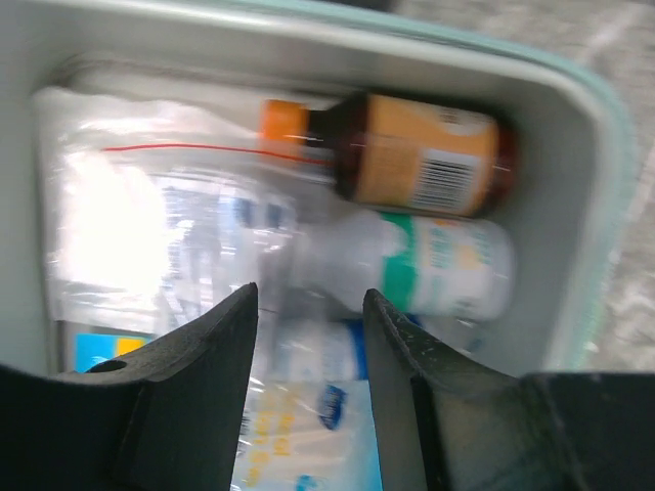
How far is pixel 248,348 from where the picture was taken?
around 13.1 cm
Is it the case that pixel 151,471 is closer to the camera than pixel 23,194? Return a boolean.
true
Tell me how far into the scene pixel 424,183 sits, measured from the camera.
around 15.5 cm
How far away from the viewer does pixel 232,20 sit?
around 10.7 cm
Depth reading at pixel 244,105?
around 17.6 cm
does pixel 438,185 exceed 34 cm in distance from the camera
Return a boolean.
false
